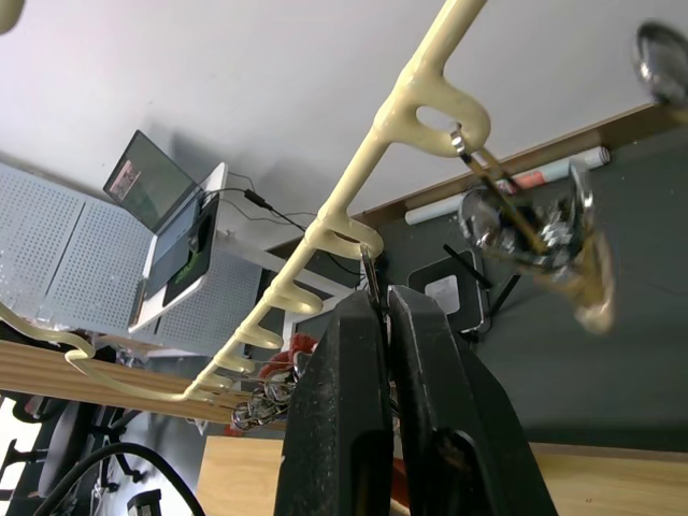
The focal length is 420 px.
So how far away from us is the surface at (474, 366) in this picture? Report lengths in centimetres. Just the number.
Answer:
7.1
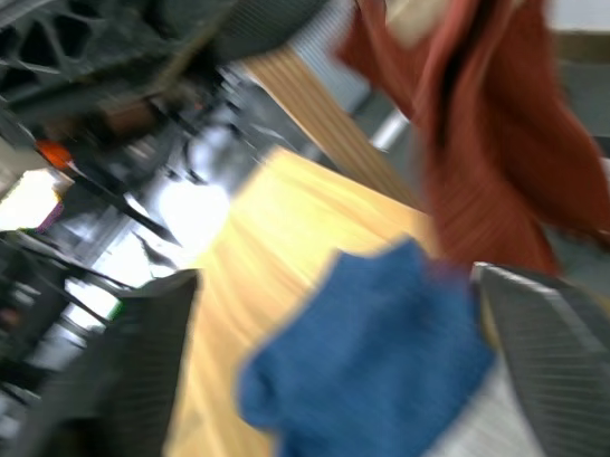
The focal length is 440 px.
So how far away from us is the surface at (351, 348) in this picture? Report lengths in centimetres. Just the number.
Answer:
32.5
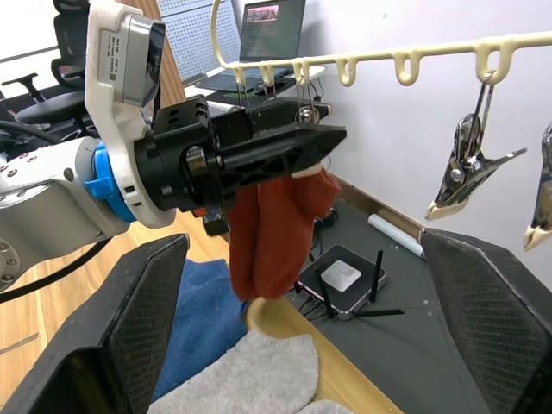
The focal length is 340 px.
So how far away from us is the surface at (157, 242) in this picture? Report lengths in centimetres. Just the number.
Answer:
9.2
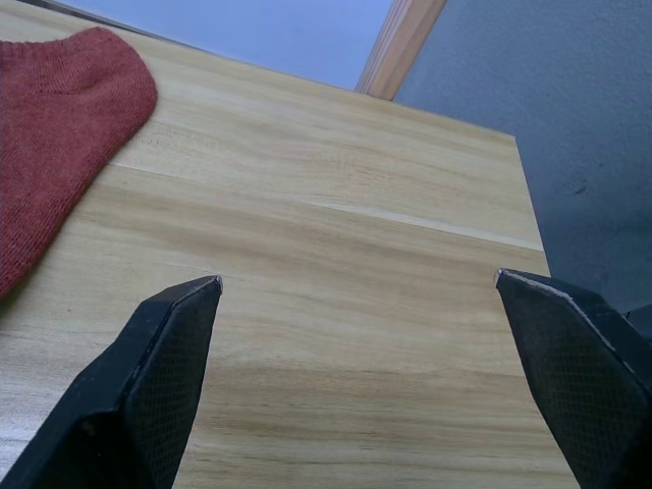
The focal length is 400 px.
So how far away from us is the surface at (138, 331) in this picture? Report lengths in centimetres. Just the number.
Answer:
6.9
